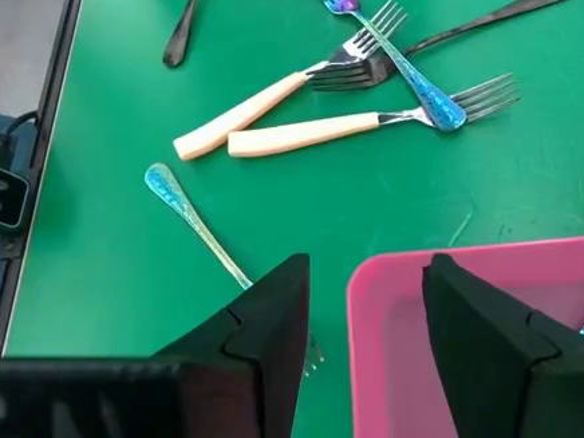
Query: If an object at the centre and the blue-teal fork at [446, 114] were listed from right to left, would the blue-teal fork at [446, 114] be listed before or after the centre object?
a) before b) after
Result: a
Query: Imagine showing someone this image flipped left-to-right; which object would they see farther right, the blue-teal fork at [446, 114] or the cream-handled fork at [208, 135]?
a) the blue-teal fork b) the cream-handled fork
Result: b
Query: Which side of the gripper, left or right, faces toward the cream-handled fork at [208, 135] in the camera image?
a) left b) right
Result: a
